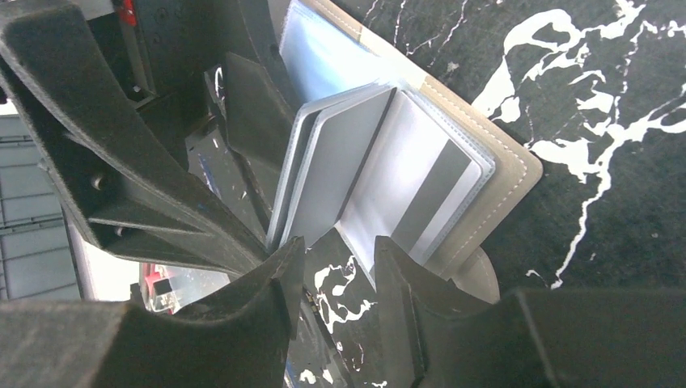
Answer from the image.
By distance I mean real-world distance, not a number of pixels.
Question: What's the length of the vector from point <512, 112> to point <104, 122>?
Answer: 131 mm

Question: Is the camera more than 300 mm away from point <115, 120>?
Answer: No.

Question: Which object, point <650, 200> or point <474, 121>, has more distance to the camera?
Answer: point <474, 121>

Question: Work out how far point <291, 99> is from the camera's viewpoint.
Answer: It's roughly 175 mm from the lens.

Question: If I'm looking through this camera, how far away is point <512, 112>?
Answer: 119 mm.

